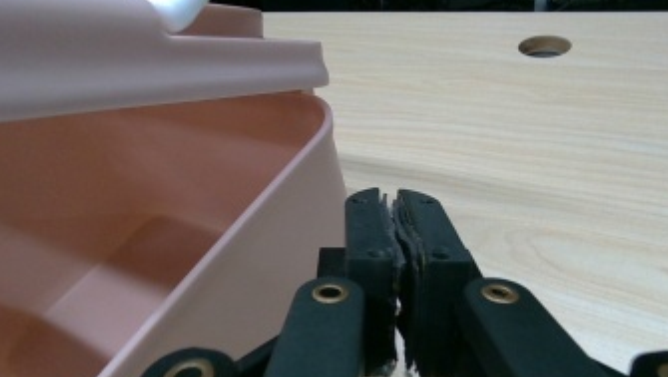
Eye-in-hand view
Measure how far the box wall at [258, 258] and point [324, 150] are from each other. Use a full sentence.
Measured point to point, the box wall at [258, 258] and point [324, 150] are 0.052 m apart.
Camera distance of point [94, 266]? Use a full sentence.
Point [94, 266] appears at a camera distance of 0.324 m.
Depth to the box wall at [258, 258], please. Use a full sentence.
Along the camera's viewing axis, the box wall at [258, 258] is 0.140 m out.
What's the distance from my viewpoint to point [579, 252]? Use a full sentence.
The distance between the lens and point [579, 252] is 0.248 m.
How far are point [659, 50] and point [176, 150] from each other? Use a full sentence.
Taking depth into account, point [659, 50] and point [176, 150] are 0.424 m apart.
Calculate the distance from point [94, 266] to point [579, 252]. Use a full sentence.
Point [94, 266] and point [579, 252] are 0.330 m apart.
